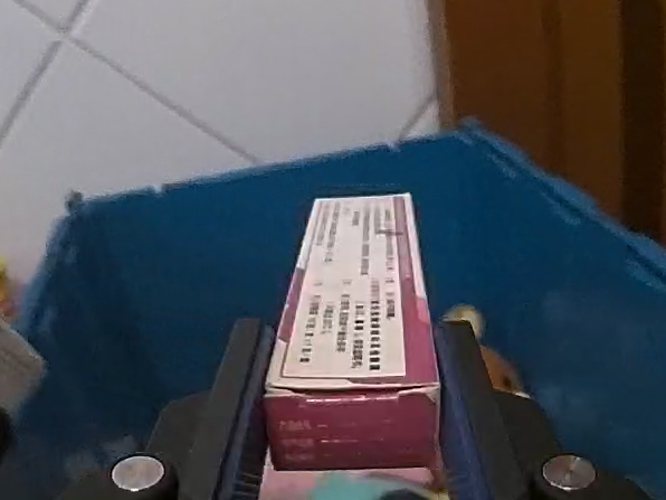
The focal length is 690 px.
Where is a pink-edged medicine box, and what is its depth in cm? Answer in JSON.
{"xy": [352, 393], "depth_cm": 10.0}
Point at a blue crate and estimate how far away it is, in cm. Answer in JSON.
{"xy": [649, 377], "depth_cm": 37.9}
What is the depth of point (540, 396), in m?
0.542
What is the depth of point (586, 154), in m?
0.783
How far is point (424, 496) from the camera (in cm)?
36.4
